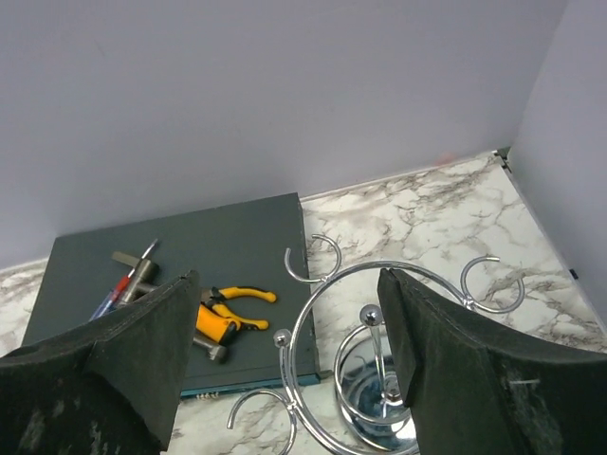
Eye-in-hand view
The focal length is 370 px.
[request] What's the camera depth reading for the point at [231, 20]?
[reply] approx. 16 inches
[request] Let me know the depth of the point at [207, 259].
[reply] approx. 22 inches
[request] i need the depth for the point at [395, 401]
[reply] approx. 17 inches
